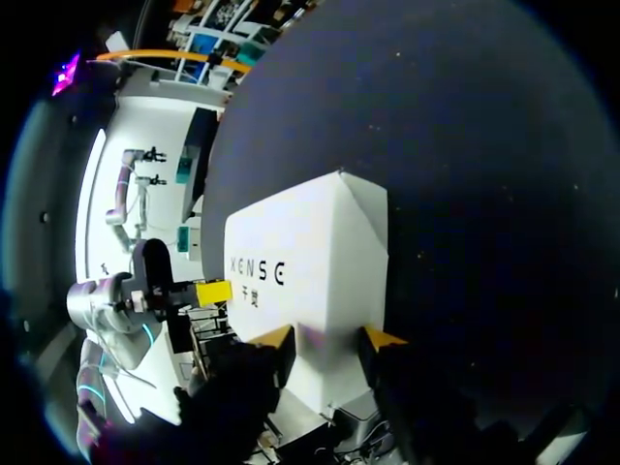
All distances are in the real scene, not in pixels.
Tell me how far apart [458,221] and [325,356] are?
10.0cm

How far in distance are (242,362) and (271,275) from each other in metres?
0.07

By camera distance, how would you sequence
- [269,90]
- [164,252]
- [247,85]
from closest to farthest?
1. [164,252]
2. [269,90]
3. [247,85]

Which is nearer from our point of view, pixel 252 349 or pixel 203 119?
pixel 252 349

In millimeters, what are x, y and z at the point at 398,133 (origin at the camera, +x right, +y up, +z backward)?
(52, 79, -117)

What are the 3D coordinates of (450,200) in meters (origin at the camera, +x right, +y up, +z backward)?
(0.070, 0.027, -0.094)

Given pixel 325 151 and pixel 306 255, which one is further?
pixel 325 151

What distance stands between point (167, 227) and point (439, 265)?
322.9cm

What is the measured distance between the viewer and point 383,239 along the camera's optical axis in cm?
11.6

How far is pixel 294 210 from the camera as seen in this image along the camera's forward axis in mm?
114

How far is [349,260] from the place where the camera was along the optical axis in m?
0.10

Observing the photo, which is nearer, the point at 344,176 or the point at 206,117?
the point at 344,176

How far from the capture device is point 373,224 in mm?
108

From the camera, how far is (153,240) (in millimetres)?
205

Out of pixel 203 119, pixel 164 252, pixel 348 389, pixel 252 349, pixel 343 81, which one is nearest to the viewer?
pixel 252 349

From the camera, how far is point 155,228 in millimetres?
2169

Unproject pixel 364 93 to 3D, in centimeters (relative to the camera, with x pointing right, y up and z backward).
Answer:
(3.5, 13.4, -13.6)

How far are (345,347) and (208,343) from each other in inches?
96.19

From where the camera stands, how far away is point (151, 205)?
2093mm

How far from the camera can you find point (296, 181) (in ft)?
0.66

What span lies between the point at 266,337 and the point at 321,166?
0.484ft

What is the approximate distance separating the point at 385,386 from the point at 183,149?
1530 millimetres

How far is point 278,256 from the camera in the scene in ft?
0.41
